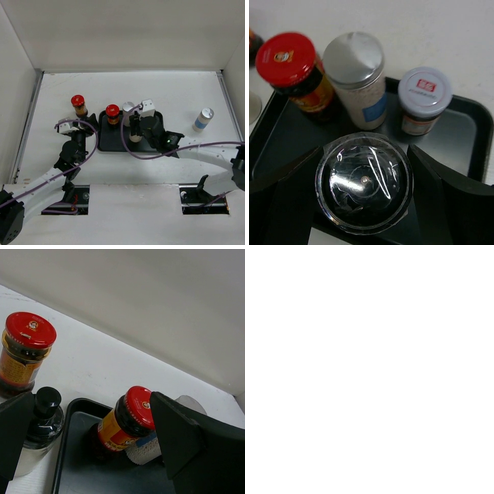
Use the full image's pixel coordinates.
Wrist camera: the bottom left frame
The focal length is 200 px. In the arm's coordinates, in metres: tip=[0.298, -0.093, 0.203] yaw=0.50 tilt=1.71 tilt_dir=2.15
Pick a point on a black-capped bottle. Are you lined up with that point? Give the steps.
Black-capped bottle: at (42, 420)
Spot straight below the gripper: (22, 481)
Gap right in the picture ≈ -0.016 m (measured in the arm's xy plane; from this camera angle, the point appears right of the landing spot)
Gap up in the picture ≈ 0.018 m
Picture right, in the arm's axes = (cos(yaw), sin(yaw)) = (cos(0.50), sin(0.50)) = (0.878, 0.479)
Picture up, in the arm's axes = (-sin(yaw), cos(yaw)) = (-0.479, 0.878)
Move = gap right · picture right + gap up · picture up = -0.016 · (0.878, 0.479) + 0.018 · (-0.479, 0.878) = (-0.023, 0.008) m
Target = tip + move = (0.298, -0.093) + (-0.023, 0.008) = (0.275, -0.085) m
Length of the move = √((-0.023)² + 0.008²) = 0.024 m
Lined up (within 0.02 m)? 0.024 ≥ 0.02, so no
